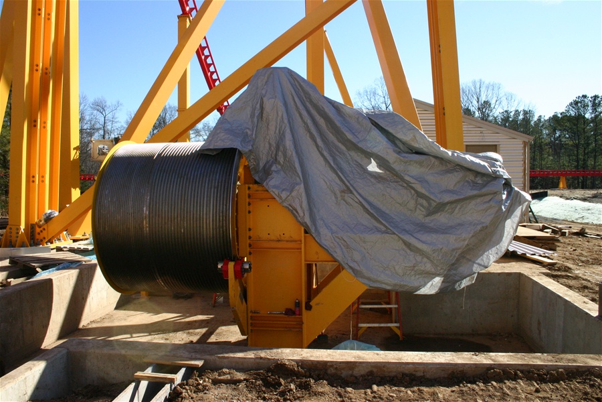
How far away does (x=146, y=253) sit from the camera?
4.69 meters

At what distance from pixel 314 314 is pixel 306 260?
0.78 meters

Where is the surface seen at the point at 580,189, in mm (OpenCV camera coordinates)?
(26782, -1123, 38562)

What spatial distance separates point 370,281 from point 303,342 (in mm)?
1279

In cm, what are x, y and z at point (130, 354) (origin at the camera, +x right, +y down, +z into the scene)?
(-169, 151, 398)

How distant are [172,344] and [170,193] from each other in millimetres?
1624

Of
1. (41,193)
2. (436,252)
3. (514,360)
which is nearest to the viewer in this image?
(514,360)

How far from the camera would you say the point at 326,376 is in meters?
3.56

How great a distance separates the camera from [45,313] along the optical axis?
5.70 m

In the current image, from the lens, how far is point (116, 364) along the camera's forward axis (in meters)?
4.02

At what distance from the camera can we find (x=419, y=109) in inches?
660

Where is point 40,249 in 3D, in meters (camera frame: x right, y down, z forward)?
(-5.19, 0.97, 8.01)

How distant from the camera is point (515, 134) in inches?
655

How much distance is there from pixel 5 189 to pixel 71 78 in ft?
44.0

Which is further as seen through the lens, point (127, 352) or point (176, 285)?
point (176, 285)

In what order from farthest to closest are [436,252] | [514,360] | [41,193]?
[41,193]
[436,252]
[514,360]

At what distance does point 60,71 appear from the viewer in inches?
354

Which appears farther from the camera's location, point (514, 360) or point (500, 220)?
point (500, 220)

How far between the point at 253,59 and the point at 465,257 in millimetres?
4149

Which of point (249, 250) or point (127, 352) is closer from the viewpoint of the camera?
point (127, 352)

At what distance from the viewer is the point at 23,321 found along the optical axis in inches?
207

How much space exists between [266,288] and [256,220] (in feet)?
2.85

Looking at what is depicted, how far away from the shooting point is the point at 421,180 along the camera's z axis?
4547mm
